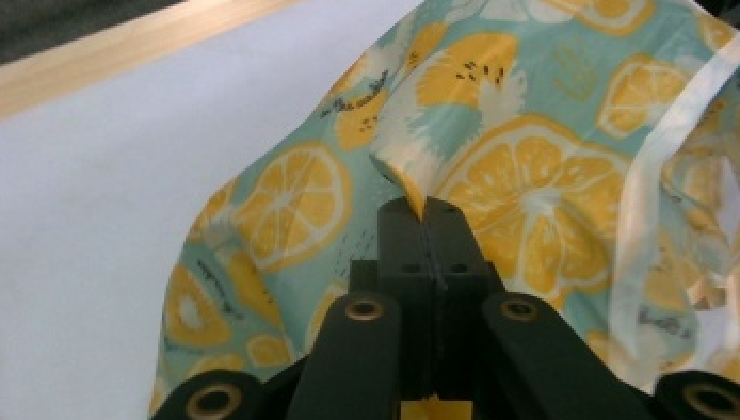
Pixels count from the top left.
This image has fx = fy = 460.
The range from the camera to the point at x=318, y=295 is 0.131 meters.
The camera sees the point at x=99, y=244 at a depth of 0.336 meters.
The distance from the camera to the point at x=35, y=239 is 0.330 meters.
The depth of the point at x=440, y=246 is 0.090 meters.
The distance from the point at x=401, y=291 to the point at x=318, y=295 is 0.055 meters.
